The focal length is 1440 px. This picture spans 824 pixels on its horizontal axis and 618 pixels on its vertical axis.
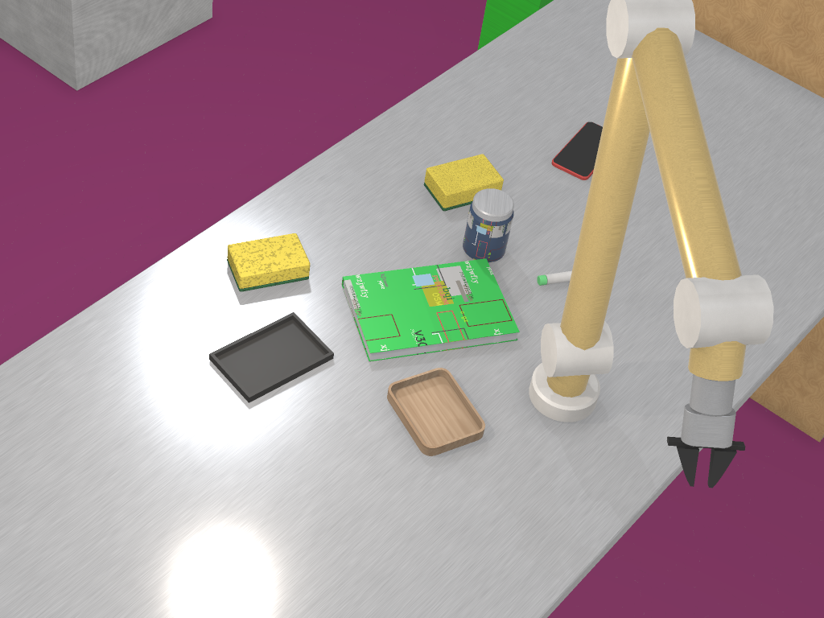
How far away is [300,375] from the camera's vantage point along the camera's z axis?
2.104 metres

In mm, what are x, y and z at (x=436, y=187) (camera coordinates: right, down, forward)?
(41, -201, 2384)

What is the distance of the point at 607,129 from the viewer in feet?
5.933

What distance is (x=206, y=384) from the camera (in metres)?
2.074

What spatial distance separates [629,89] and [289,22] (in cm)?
242.8

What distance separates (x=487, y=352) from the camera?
7.155 feet

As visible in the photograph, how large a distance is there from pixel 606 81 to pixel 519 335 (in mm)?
692

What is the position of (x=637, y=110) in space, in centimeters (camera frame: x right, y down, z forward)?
(27.7, -24.3, 177.2)

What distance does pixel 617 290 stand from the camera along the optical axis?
2.307 meters

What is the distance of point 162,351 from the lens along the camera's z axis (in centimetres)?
210.7

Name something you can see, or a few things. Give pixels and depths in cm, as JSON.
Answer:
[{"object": "tray", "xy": [271, 356], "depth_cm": 212.0}, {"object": "book", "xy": [429, 309], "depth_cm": 220.3}]

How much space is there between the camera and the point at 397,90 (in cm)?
388.9

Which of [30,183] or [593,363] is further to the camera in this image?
[30,183]

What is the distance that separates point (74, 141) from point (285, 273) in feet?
5.145

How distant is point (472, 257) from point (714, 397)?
0.779 m

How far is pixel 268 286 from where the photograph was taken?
2.219 m

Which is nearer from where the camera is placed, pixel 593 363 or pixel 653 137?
pixel 653 137
